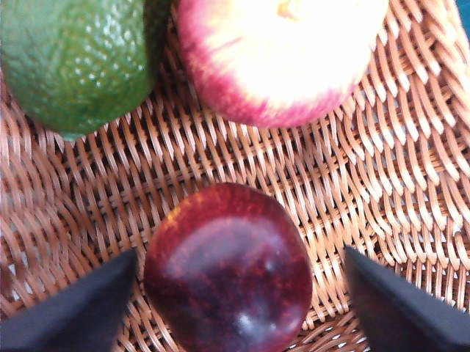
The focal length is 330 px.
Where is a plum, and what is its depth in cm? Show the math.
Pixel: (229, 270)
Edge pixels: (145, 267), (310, 267)
Apparent size = 310 - 145 = 165 px
True size: about 5.4 cm
Distance from the camera = focal length * true size / apparent size = 330 * 5.4 / 165 = 10.8 cm
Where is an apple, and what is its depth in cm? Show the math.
Pixel: (279, 59)
Edge pixels: (185, 63), (367, 63)
Apparent size = 367 - 185 = 182 px
True size: about 5.8 cm
Distance from the camera = focal length * true size / apparent size = 330 * 5.8 / 182 = 10.5 cm
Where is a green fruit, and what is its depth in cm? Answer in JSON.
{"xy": [74, 61], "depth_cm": 10.5}
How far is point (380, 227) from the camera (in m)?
0.167
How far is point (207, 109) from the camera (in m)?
0.160
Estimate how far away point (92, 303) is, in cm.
9.2
